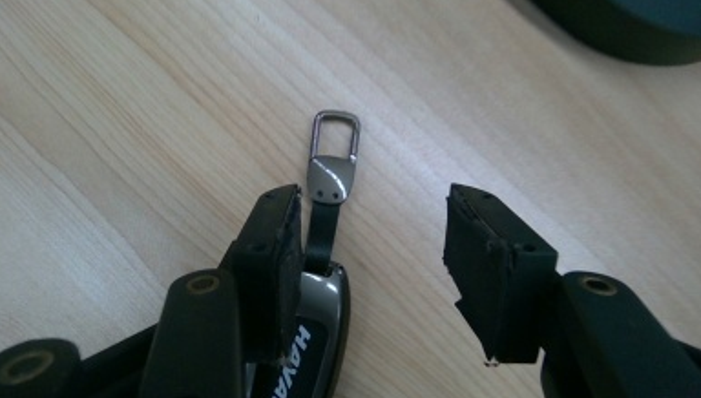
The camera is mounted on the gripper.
### Compute the depth of the spot at (369,209) in camera coordinates. I need it in inches.
7.2 inches

### Estimate depth: the spot at (59,148). I need it in inches.
6.9 inches

### Camera distance of the wooden table @ (92,112) (inches)?
7.0 inches

### Depth estimate for the dark tray @ (632,15), please. I need it in inches.
6.5 inches

### Depth estimate for the key fob @ (314,340), please. I need it in inches.
6.4 inches

### From this vantage point, how far off is the spot at (349,125) (inches)?
7.2 inches

